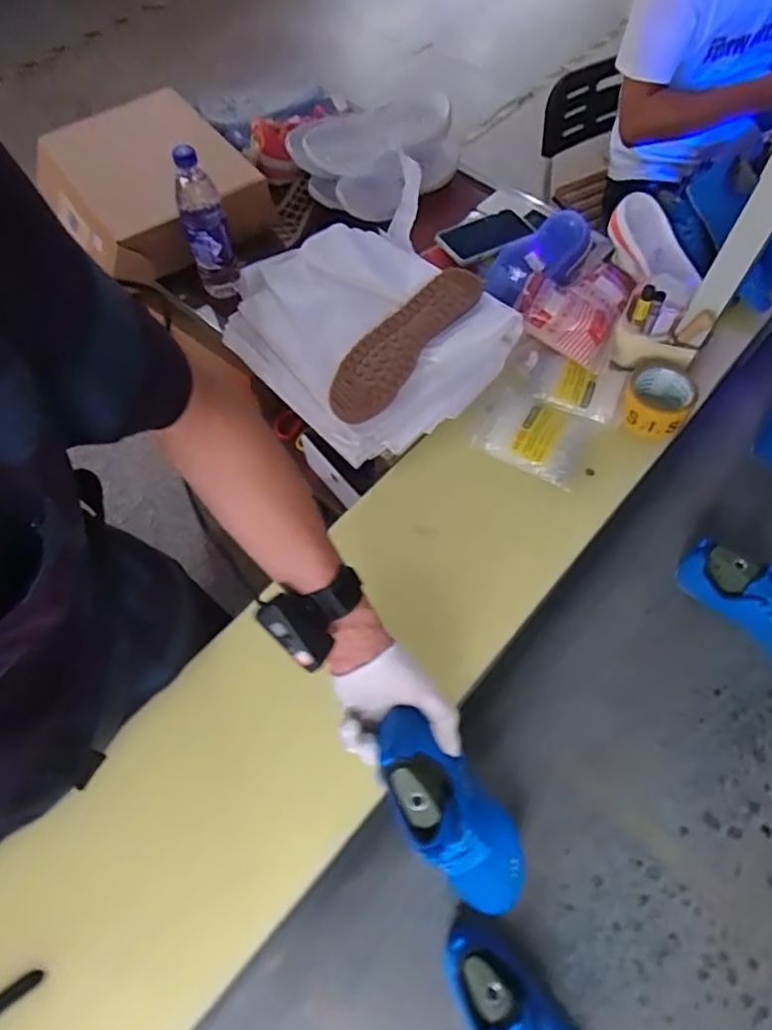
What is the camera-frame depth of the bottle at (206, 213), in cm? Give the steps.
Opposite edges: (180, 143), (226, 299)
True size across the view ≈ 24.0 cm
Apparent size = √((226 − 180)² + (299 − 143)²) = 163 px
Focal length ≈ 600 px
Distance from the camera = focal length × true size / apparent size = 600 × 24.0 / 163 = 88.3 cm
